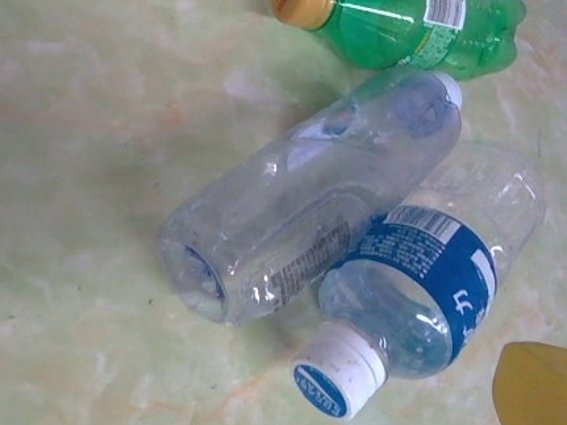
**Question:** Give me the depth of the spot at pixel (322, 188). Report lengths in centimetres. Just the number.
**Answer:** 20.0

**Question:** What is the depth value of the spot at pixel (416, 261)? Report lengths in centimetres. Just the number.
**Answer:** 21.2

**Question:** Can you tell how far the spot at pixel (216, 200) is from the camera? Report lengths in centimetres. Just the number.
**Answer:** 18.2

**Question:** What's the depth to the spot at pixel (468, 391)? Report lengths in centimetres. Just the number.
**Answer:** 30.1

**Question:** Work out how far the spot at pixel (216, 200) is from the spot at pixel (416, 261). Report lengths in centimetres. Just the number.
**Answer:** 8.5

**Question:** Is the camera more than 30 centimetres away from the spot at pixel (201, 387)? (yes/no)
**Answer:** no

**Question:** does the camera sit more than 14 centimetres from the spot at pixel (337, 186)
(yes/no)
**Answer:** yes

